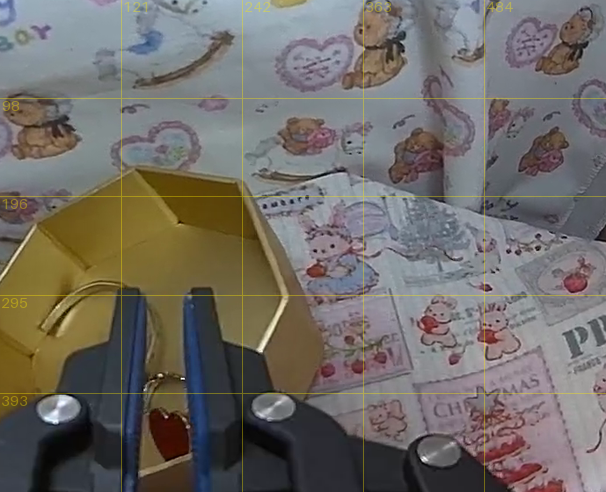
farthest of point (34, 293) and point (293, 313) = point (34, 293)
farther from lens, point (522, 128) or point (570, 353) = point (522, 128)
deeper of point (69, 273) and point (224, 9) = point (69, 273)
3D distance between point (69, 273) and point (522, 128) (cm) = 22.2
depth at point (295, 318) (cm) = 15.5
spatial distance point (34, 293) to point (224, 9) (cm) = 13.9
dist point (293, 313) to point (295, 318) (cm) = 0.3
